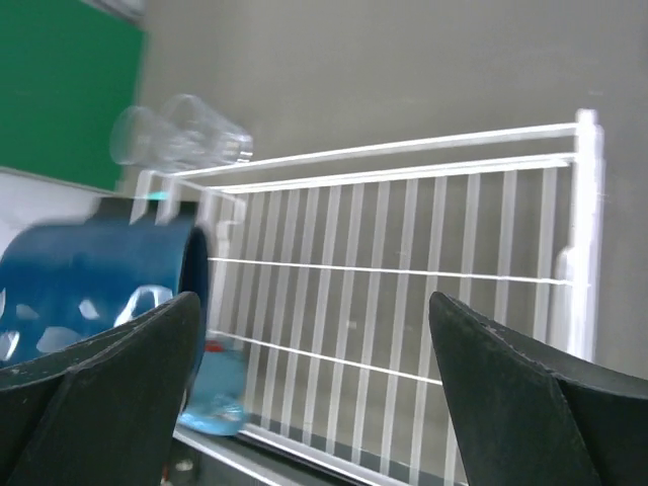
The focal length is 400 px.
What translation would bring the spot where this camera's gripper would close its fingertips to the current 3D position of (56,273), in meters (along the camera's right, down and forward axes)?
(-0.119, -0.007, 0.032)

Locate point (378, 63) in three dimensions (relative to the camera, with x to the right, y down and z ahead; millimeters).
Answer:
(60, -203, 437)

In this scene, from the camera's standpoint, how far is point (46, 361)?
82mm

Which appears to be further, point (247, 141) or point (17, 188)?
point (17, 188)

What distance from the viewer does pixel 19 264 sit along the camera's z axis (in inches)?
7.16

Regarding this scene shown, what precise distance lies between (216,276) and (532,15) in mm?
454

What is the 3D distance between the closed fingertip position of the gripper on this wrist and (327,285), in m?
0.283

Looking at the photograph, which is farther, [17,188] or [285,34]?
[17,188]

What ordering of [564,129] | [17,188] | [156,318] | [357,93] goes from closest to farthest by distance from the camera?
[156,318] < [564,129] < [357,93] < [17,188]

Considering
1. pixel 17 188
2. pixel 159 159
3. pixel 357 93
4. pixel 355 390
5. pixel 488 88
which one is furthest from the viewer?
pixel 17 188

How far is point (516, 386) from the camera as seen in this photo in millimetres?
84

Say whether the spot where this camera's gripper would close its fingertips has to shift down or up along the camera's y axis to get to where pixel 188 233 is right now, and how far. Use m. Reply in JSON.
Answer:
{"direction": "up", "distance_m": 0.027}

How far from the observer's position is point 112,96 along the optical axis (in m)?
0.705

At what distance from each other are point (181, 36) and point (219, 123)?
0.782ft

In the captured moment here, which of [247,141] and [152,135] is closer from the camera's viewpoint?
[247,141]

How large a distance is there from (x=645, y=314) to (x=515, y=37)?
255 millimetres

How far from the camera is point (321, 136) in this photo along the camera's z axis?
1.538 feet

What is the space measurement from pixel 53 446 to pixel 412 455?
34.7cm

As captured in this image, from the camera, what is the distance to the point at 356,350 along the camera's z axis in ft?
1.309

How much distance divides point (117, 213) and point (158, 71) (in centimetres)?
26.7

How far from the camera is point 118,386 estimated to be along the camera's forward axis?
8.8cm

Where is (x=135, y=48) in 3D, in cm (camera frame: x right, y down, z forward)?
(-35.1, -36.9, 72.9)

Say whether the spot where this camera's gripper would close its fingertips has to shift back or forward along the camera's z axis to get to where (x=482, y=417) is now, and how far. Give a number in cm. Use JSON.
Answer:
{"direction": "back", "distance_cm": 4.8}

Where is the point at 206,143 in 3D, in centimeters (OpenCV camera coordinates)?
(-17.6, -15.4, 58.9)

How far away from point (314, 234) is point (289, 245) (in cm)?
3.8

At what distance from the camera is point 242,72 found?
572 millimetres

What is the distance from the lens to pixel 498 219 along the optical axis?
1.116ft
